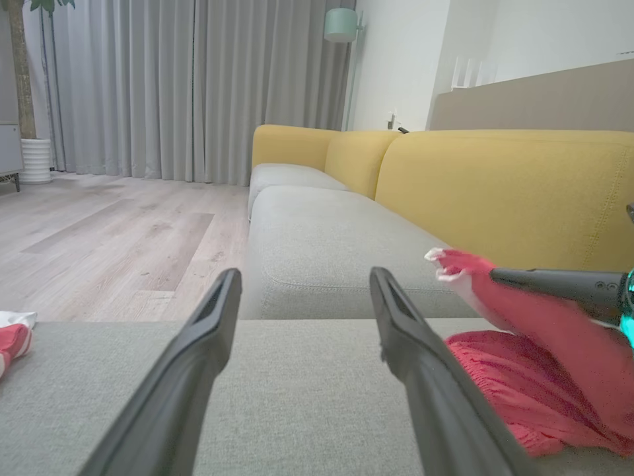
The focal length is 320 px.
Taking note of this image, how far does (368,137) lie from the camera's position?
6.125 feet

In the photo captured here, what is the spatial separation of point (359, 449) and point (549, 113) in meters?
1.25

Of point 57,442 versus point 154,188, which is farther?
point 154,188

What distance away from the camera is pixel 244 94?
10.996 feet

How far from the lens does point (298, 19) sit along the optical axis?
128.54 inches

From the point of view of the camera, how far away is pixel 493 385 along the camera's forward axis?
0.24m

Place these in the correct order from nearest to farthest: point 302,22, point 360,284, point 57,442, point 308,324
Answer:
point 57,442
point 308,324
point 360,284
point 302,22

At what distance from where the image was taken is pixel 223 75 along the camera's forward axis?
3266 mm

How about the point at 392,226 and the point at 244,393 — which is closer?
the point at 244,393

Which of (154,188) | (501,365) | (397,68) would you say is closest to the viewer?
(501,365)

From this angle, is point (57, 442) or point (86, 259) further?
point (86, 259)

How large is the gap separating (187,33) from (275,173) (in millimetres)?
2149

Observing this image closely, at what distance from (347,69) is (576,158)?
3258 millimetres

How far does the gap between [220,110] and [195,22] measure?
0.82m

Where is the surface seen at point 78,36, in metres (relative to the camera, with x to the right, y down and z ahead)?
(-2.240, -1.904, 2.916)

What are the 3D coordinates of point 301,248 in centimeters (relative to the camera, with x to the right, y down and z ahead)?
(-3.4, 2.4, 70.6)

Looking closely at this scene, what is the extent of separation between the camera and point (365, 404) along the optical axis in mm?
262

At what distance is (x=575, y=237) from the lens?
0.64 m

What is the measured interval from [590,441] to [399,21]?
104.26 inches

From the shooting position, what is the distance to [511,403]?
0.23m

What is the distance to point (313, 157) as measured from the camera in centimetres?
282.7

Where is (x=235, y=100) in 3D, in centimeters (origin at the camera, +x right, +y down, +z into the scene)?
(-84.2, -142.0, 334.8)

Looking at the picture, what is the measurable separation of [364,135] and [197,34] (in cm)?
229.1
